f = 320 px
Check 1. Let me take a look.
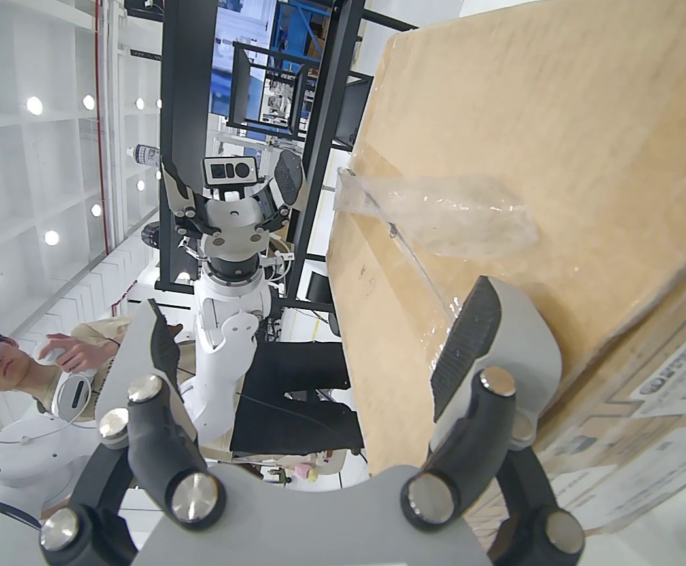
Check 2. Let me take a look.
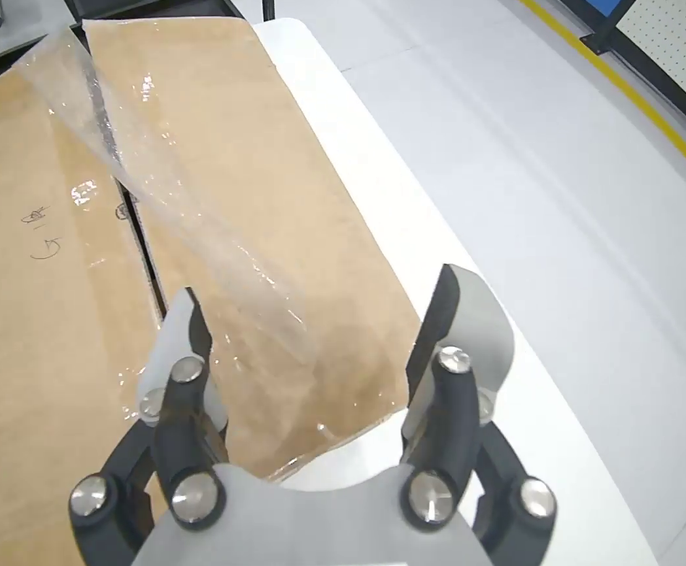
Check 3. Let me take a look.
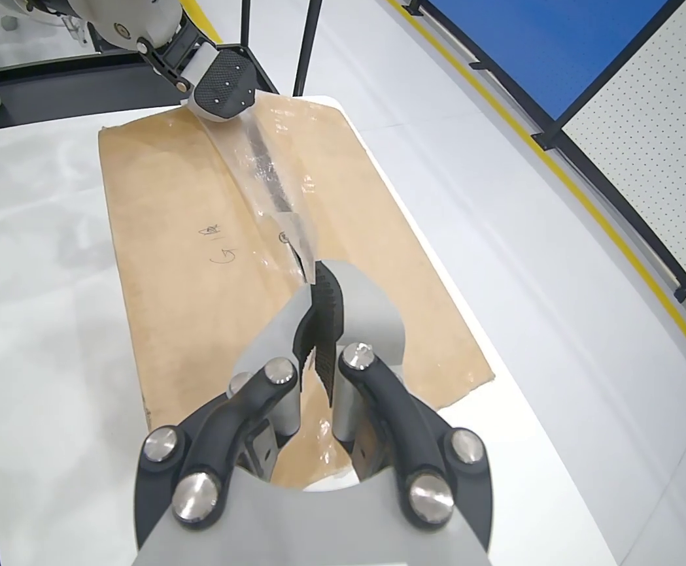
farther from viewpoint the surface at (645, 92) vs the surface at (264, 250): the surface at (645, 92)
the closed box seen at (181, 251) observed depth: 22 cm
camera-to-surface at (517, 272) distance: 141 cm
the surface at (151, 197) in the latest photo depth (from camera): 23 cm
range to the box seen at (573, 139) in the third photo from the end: 9 cm
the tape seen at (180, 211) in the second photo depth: 18 cm
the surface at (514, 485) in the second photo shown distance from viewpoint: 7 cm
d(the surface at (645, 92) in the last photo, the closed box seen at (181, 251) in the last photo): 228 cm
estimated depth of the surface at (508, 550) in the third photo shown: 36 cm
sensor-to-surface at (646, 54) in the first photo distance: 7 cm
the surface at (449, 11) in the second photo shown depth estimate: 144 cm
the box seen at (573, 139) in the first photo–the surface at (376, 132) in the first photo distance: 19 cm
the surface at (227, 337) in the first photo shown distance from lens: 43 cm
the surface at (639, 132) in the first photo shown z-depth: 7 cm
